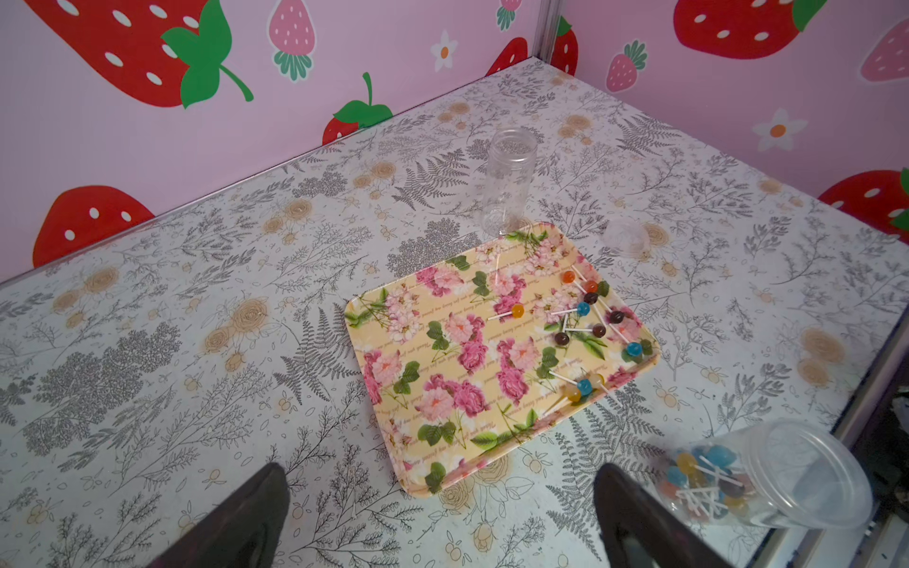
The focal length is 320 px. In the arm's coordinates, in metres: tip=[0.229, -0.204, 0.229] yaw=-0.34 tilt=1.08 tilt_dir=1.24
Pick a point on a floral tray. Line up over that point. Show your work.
Floral tray: at (443, 354)
Going straight down, the gripper lands at: (449, 510)
Offset right in the picture ≈ -0.004 m
Offset up in the picture ≈ 0.132 m
Picture right, in the arm's axes = (cos(yaw), sin(yaw)) = (cos(-0.34), sin(-0.34)) = (0.943, -0.333)
Picture up, in the arm's axes = (-sin(yaw), cos(yaw)) = (0.333, 0.943)
Move = offset right · picture right + offset up · picture up = -0.004 · (0.943, -0.333) + 0.132 · (0.333, 0.943) = (0.040, 0.126) m
Goal = tip + move = (0.229, -0.204) + (0.040, 0.126) = (0.269, -0.078) m
Length of the move = √(0.040² + 0.126²) = 0.132 m
Already lined up (within 0.02 m)? 0.132 ≥ 0.02, so no
